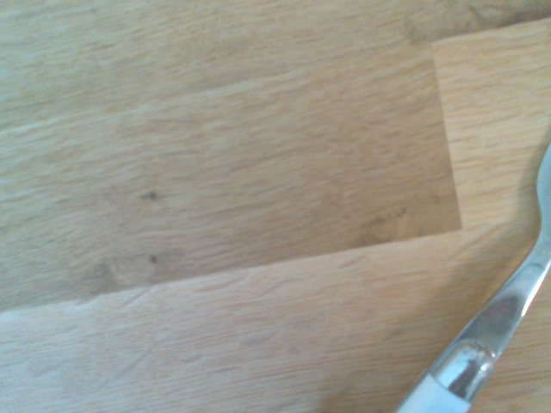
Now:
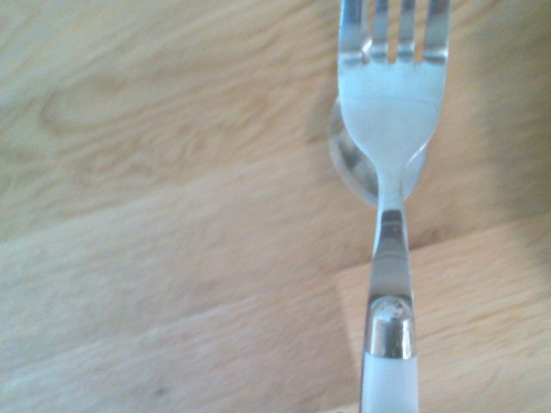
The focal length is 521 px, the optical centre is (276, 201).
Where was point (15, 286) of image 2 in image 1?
out of view
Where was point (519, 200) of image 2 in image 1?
out of view
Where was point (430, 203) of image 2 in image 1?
out of view
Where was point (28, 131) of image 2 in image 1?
out of view
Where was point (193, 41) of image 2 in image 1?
out of view
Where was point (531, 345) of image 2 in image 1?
out of view
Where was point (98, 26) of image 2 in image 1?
out of view
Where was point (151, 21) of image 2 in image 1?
out of view
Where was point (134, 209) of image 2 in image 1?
out of view
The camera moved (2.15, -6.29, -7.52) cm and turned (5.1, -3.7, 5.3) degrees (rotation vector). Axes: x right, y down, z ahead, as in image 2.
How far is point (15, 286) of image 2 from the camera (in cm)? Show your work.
Match in image 1: out of view, so can't triangulate
Estimated depth: about 23.2 cm
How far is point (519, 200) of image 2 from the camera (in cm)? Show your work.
Match in image 1: out of view, so can't triangulate
Estimated depth: about 20.9 cm
